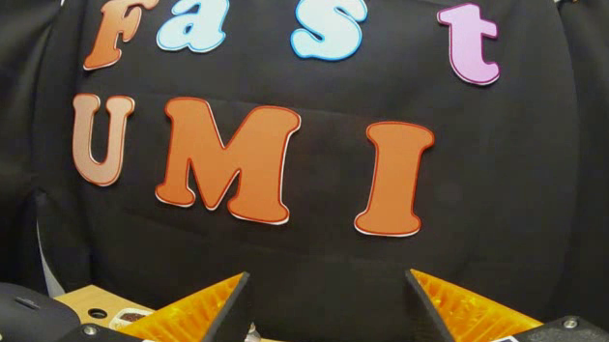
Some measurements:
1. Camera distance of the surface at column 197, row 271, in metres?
Around 0.740 metres
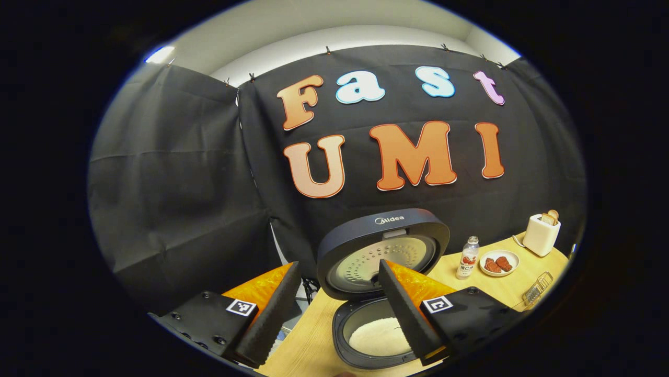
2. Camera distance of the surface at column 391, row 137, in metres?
Around 0.655 metres
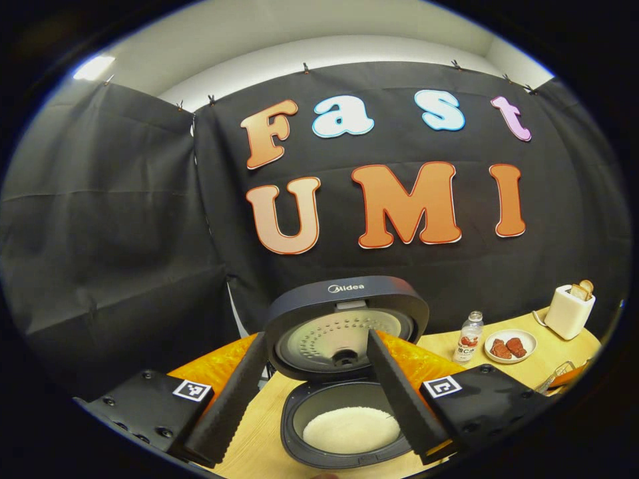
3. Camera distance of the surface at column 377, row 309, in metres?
Around 0.232 metres
